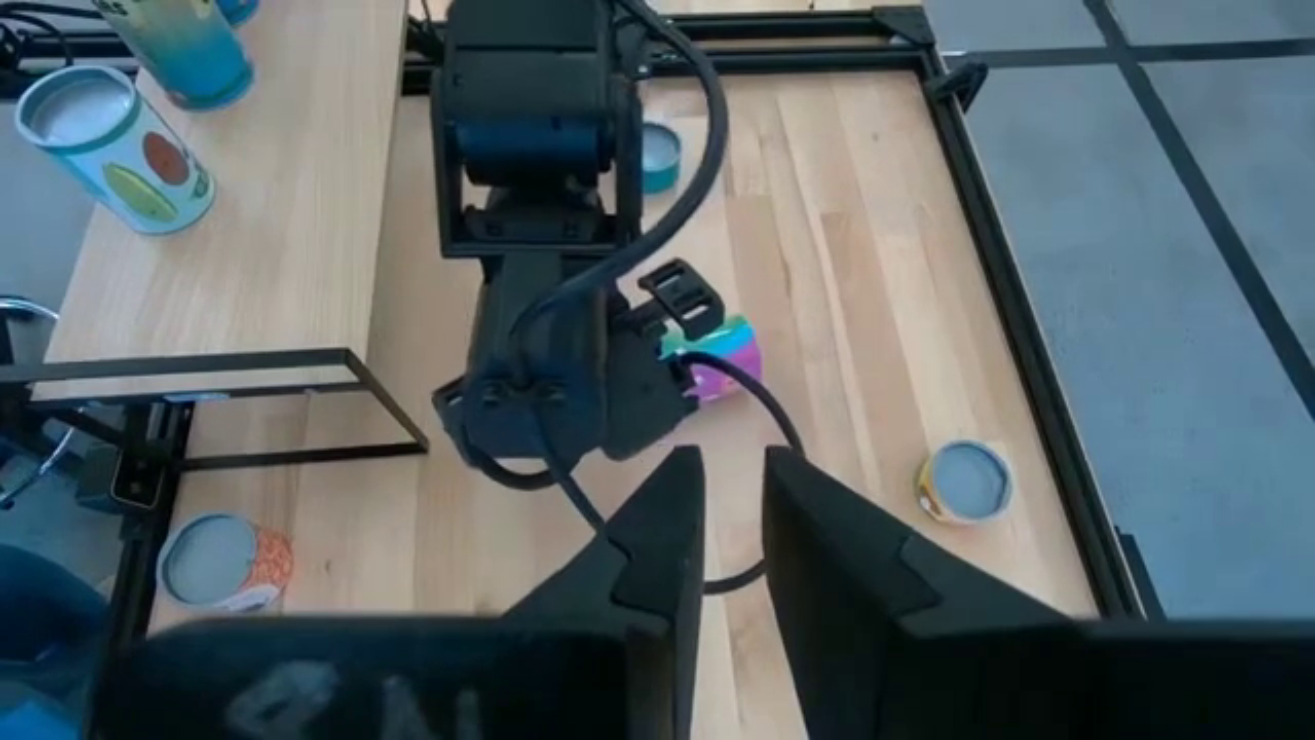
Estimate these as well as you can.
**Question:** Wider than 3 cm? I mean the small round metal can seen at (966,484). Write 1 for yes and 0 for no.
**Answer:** 1

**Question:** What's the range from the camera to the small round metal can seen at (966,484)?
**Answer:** 52.1 cm

